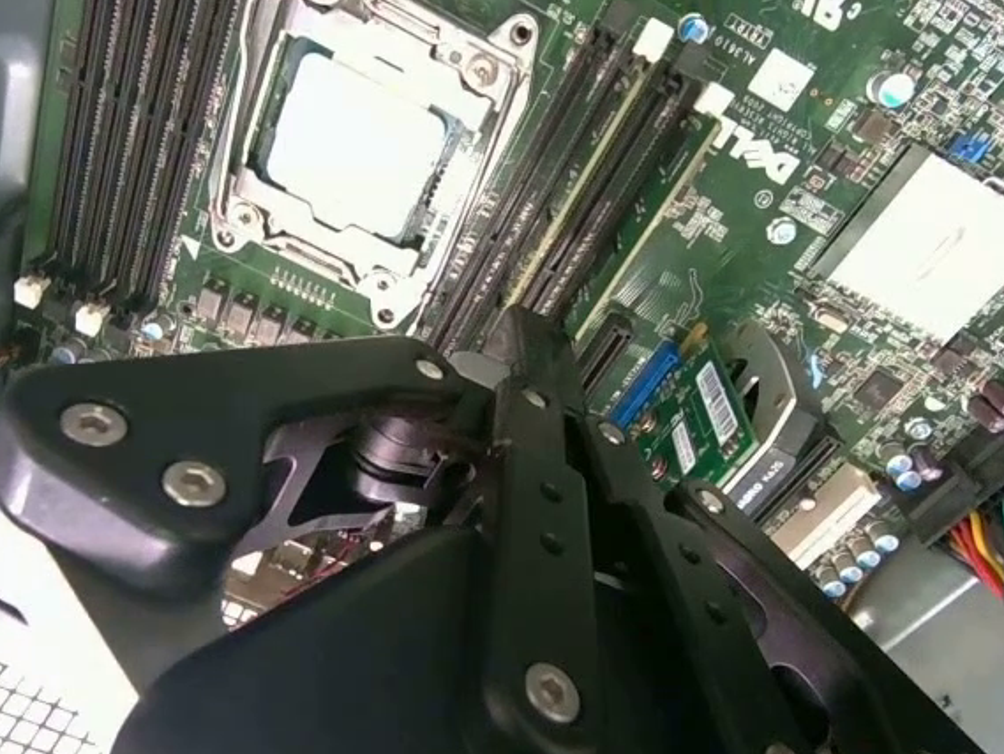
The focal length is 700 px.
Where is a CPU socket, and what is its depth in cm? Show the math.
Pixel: (371, 117)
Edges: (226, 116), (483, 179)
Size in the image = √((483 − 226)² + (179 − 116)²) = 265 px
Actual size ≈ 7.5 cm
Depth = focal length × actual size ÷ size in the image = 700 × 7.5 ÷ 265 = 19.8 cm
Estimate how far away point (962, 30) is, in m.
0.174
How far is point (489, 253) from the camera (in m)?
0.215
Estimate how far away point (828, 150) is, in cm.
19.1
